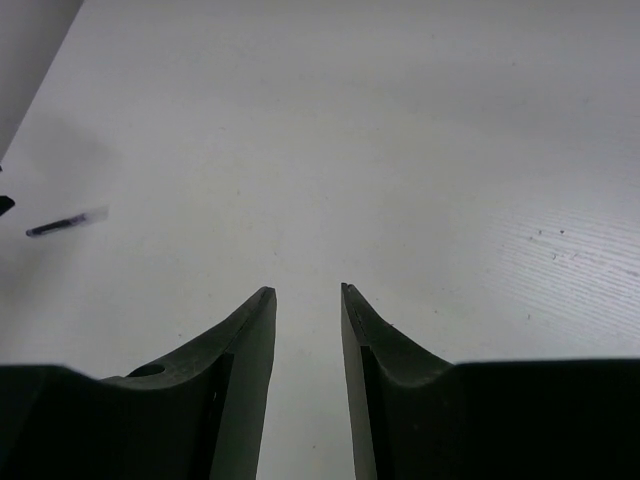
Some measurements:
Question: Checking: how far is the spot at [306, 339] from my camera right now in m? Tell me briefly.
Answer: Looks like 0.320 metres.

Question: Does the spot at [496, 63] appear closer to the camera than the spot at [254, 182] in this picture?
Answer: yes

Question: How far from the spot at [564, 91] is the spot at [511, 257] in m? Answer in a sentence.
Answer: My estimate is 0.130 metres.

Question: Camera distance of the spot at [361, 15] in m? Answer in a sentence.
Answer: The spot at [361, 15] sits about 0.381 metres away.

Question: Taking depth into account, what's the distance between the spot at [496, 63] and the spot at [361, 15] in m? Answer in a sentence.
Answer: I get 0.144 metres.

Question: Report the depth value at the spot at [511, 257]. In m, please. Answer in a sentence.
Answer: The depth is 0.274 metres.

